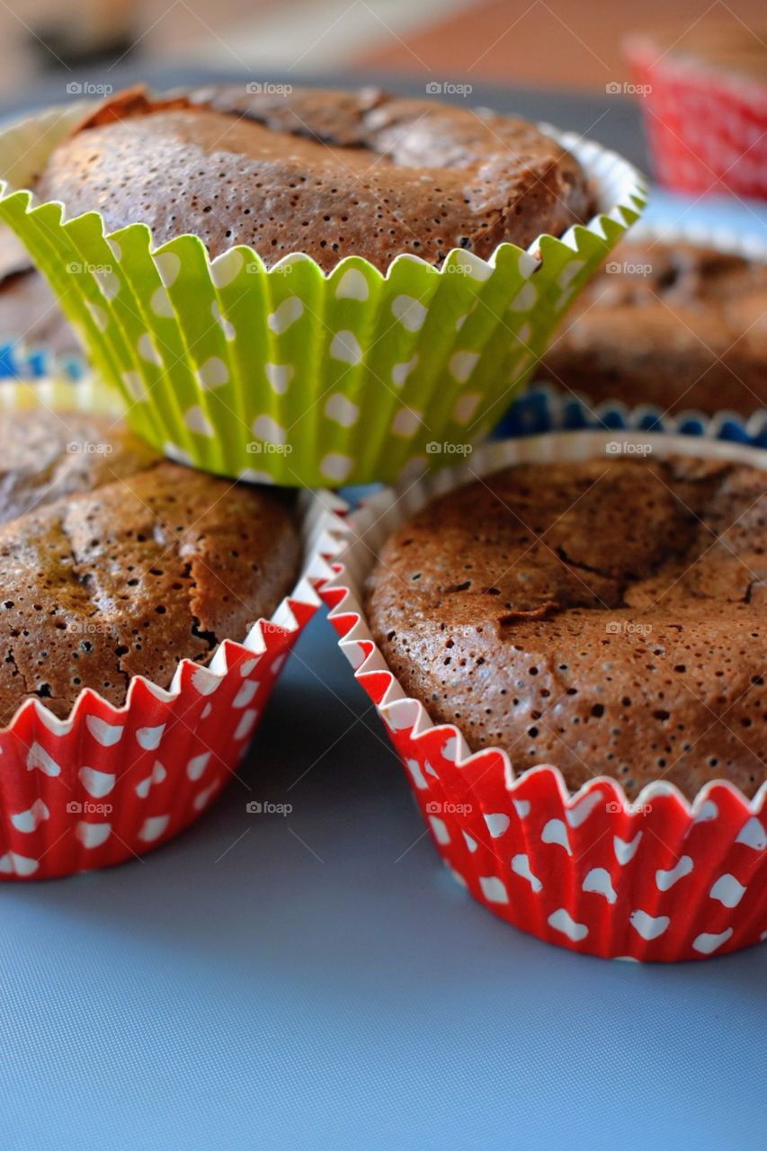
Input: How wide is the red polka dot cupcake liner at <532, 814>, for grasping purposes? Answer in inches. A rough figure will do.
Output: 2 in.
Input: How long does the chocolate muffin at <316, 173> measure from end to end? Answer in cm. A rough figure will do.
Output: 6 cm.
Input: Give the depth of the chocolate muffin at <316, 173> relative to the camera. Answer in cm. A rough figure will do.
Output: 20 cm.
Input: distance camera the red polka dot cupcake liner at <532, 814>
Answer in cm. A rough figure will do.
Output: 18 cm.
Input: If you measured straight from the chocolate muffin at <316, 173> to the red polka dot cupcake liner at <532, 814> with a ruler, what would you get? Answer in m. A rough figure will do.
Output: 0.07 m.
